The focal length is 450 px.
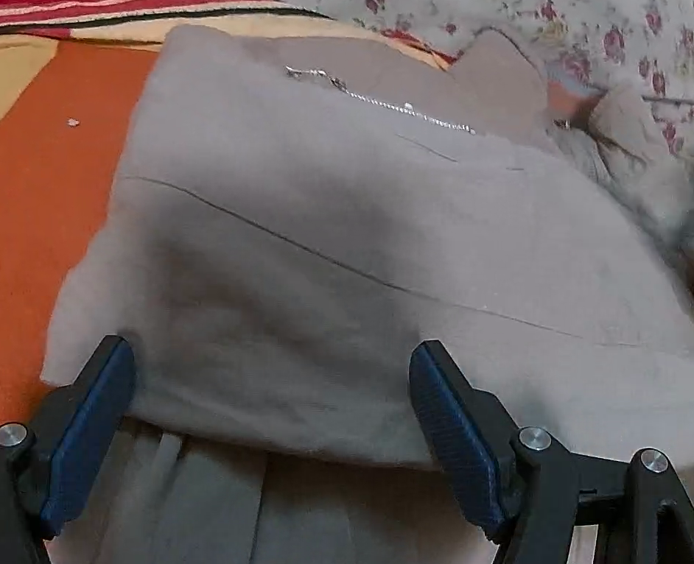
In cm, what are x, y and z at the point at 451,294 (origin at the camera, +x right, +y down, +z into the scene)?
(3.7, 0.5, 15.7)

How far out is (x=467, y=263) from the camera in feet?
0.544

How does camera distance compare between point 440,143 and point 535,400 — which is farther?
point 440,143

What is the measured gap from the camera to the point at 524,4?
0.268 metres

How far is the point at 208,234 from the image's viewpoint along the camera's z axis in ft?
0.472

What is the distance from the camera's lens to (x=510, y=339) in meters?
0.154

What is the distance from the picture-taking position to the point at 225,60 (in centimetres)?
19.7

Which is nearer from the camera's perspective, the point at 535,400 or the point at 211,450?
the point at 211,450

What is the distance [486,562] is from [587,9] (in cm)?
36.2

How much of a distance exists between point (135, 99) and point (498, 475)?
220 millimetres

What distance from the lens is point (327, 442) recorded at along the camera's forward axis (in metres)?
0.122

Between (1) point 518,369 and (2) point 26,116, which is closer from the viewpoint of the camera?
(1) point 518,369

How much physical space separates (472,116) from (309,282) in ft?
0.479

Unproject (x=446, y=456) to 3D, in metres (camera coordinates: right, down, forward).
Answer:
(0.024, 0.041, 0.099)

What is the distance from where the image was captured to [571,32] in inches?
11.14

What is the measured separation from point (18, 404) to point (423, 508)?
12.6cm

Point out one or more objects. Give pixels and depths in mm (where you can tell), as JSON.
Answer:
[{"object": "grey garment", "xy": [351, 255], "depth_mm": 153}, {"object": "fine silver chain", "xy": [387, 104]}]

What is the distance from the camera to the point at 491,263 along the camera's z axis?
6.67 inches
